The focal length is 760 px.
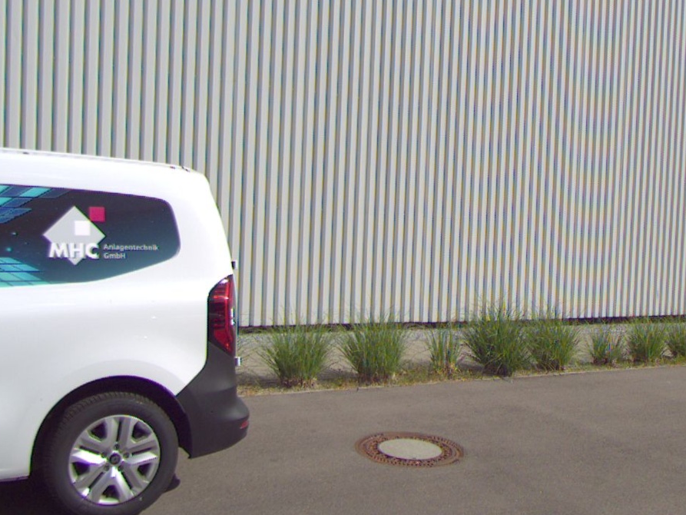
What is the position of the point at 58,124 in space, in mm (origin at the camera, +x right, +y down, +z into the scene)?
(-2979, -1350, 8217)

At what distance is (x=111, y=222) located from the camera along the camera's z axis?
3942mm

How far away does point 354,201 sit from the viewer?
974 centimetres

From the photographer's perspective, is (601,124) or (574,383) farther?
(601,124)

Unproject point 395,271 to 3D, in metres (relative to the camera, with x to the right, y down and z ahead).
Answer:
(0.71, 0.18, 10.06)

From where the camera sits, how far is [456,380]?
23.2 ft

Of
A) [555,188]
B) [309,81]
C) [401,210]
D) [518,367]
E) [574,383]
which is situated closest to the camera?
[574,383]

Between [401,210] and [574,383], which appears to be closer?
[574,383]

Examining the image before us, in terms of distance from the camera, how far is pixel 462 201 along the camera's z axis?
1047cm

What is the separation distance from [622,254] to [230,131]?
6.63 meters

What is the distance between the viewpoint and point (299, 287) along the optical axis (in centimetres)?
949

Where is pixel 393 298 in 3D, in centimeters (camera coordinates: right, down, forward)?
(70, 53, 1010)

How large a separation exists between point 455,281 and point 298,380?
13.7ft

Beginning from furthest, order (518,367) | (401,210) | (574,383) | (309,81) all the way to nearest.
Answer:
(401,210) > (309,81) > (518,367) > (574,383)

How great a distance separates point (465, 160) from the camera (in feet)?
34.2

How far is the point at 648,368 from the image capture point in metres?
8.21

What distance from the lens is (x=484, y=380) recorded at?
7.31 metres

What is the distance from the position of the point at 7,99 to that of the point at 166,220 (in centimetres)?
479

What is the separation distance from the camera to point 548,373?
7685 mm

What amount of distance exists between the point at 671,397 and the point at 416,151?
4.62 m

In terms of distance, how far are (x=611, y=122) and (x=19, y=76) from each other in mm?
8346

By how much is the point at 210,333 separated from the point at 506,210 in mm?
7525

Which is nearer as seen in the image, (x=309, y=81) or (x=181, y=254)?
(x=181, y=254)
